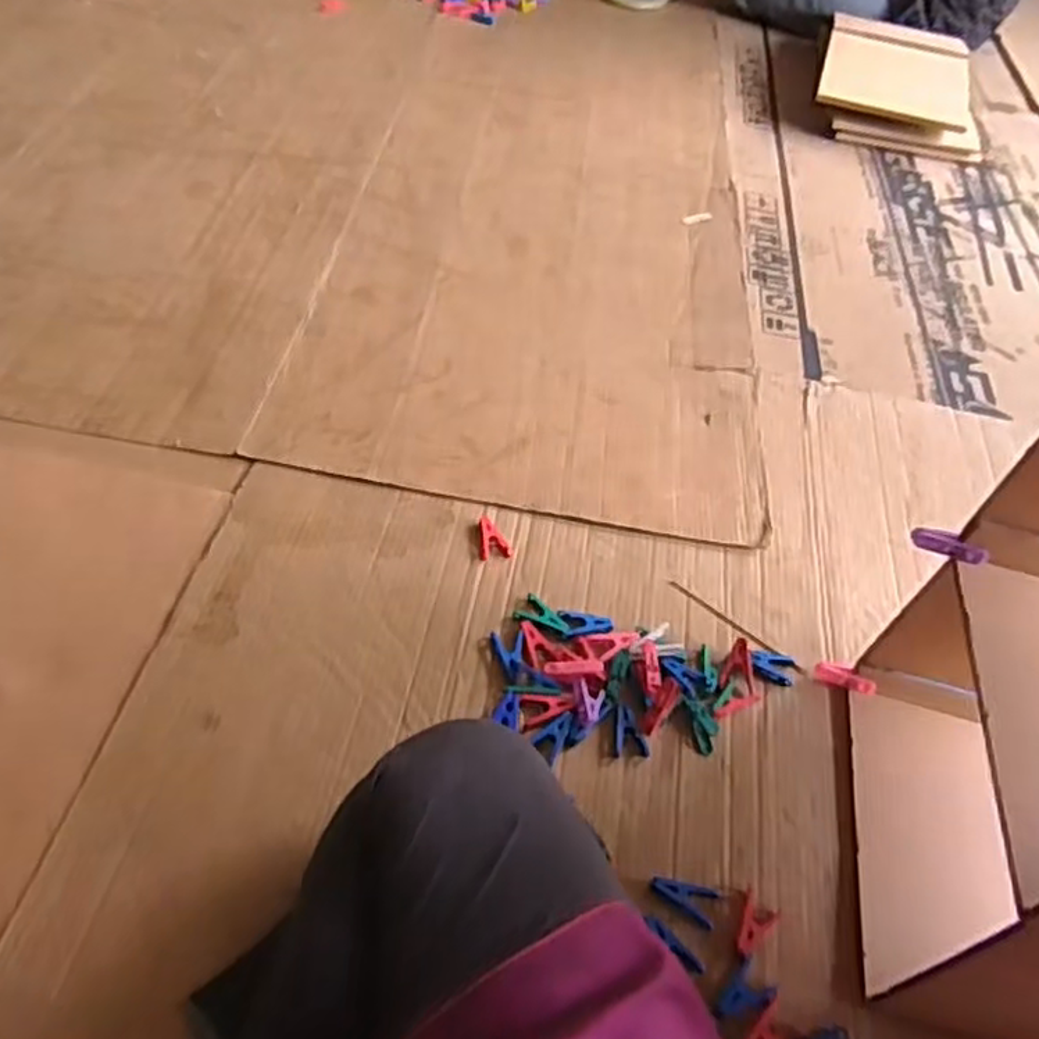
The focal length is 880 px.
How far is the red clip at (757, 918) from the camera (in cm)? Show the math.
Endpoints: (754, 891), (741, 955)
Physical size ≈ 5.2 cm
Size in the image = sqrt((754 - 741)^2 + (955 - 891)^2) = 65 px
Distance from the camera = focal length * physical size / size in the image = 880 * 5.2 / 65 = 70.4 cm
